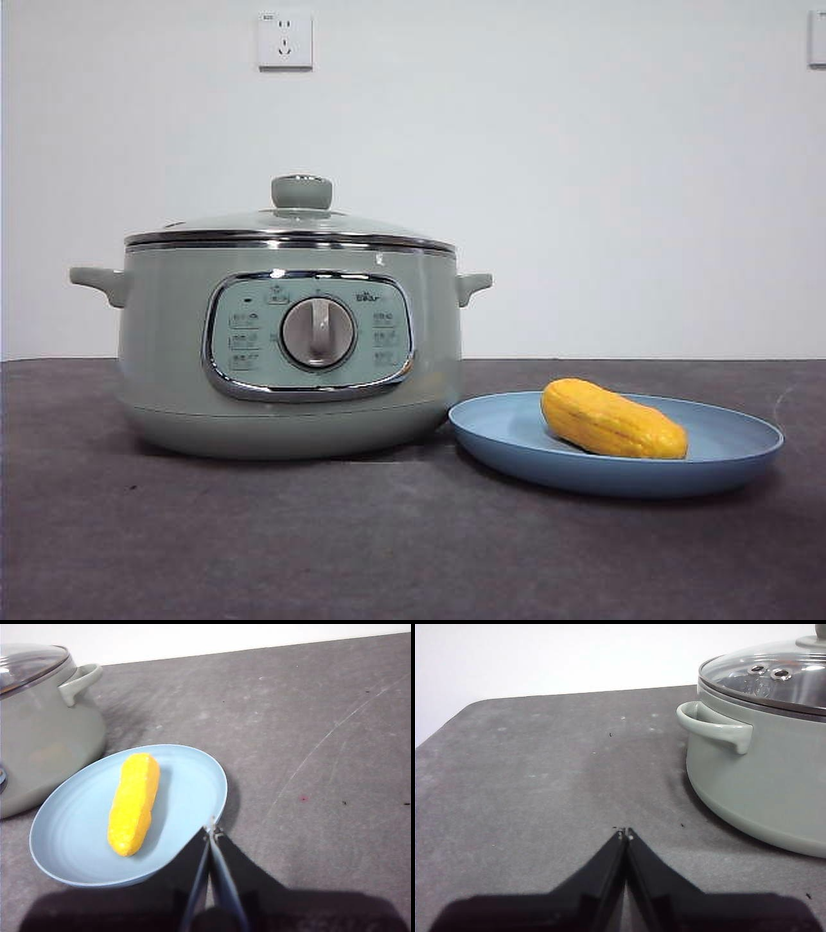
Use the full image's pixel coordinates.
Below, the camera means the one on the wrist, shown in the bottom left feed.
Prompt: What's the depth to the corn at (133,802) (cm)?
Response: 27.3 centimetres.

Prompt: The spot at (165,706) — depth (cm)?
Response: 53.4 centimetres.

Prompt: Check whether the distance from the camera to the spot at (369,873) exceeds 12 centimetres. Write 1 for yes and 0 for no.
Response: 1

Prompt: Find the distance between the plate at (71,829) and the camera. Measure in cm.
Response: 30.4 centimetres.

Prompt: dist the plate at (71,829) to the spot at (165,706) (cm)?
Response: 30.2 centimetres.

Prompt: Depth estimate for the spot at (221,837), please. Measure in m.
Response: 0.116 metres.

